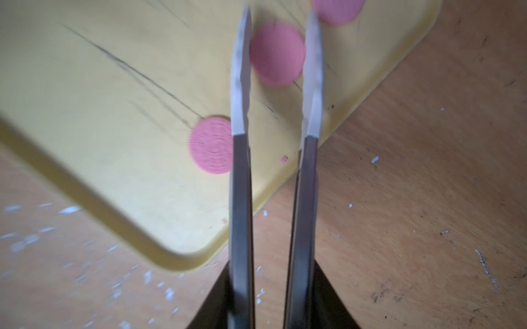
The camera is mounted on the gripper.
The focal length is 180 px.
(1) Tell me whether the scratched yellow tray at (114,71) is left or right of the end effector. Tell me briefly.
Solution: Hmm, left.
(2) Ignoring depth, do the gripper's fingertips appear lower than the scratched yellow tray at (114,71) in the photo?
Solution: Yes.
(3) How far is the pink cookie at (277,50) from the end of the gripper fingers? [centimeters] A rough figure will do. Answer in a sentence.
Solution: That's about 14 centimeters.
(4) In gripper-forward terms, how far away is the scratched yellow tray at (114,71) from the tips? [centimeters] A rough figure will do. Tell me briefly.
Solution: About 9 centimeters.
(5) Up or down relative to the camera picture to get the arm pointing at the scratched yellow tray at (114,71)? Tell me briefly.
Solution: Direction: up.
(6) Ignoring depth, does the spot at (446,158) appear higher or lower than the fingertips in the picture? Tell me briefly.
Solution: The spot at (446,158) is higher in the picture.
